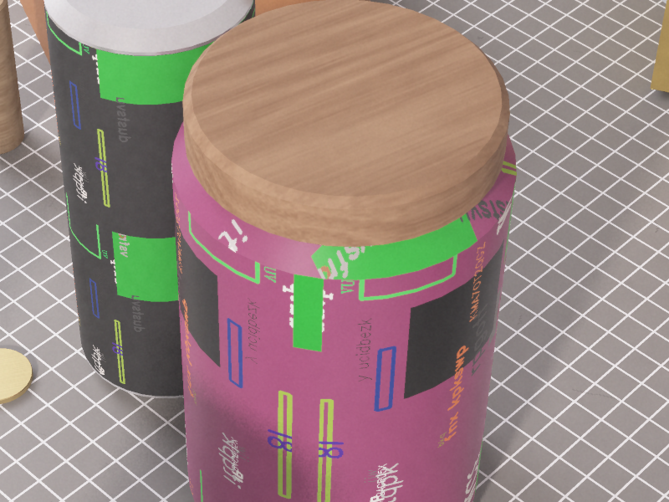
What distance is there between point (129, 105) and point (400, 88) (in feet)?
0.242

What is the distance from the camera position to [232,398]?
1.414 ft

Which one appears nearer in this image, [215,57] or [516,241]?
[215,57]

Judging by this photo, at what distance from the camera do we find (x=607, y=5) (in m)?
0.665

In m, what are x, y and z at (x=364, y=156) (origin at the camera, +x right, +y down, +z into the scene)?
(0.006, -0.021, 0.389)

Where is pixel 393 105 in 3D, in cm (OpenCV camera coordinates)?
(1.3, -3.3, 40.2)

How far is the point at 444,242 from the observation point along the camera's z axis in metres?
0.395

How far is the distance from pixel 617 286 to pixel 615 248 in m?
0.017

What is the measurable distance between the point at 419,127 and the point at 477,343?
6.2 centimetres

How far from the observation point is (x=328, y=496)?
0.443 metres

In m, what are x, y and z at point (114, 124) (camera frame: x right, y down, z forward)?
(-0.055, -0.032, 0.445)

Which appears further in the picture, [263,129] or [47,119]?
[47,119]

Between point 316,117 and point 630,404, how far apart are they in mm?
173

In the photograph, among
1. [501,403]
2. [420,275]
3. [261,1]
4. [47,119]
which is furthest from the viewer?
[261,1]

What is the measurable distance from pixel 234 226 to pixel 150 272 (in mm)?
89

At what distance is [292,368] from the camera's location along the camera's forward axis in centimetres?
41.2

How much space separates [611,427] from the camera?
517 millimetres

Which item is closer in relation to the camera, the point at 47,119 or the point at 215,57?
the point at 215,57

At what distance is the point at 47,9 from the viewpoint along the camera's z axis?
439 millimetres

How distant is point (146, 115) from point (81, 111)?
0.061ft

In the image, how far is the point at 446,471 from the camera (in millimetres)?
454

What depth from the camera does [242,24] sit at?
422mm

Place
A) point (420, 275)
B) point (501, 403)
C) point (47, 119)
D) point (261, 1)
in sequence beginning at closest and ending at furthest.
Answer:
point (420, 275), point (501, 403), point (47, 119), point (261, 1)
